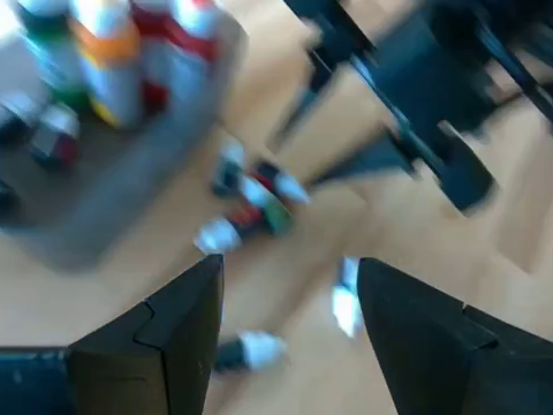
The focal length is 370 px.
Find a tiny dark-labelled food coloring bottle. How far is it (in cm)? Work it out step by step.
Location: (250, 352)
Opposite edges: (248, 332), (250, 368)
Apparent size = sqrt((250 - 248)^2 + (368 - 332)^2) = 36 px
Real size: about 2.1 cm
Depth = focal length * real size / apparent size = 370 * 2.1 / 36 = 21.6 cm
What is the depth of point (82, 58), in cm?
23.5
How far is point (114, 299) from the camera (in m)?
0.232
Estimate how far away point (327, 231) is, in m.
0.286
